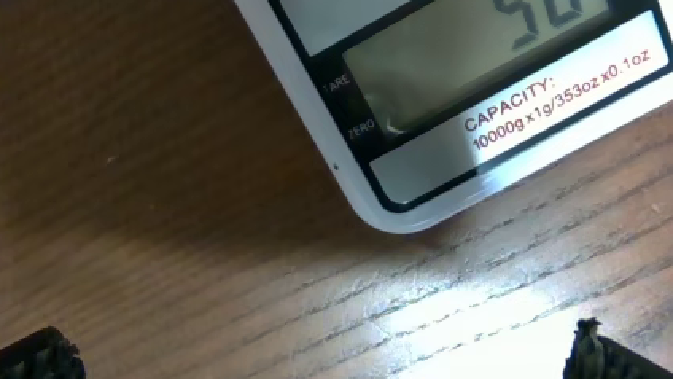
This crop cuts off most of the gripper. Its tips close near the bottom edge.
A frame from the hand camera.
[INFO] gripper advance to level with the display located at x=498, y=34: 35 mm
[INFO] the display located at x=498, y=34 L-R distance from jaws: right: 36 mm
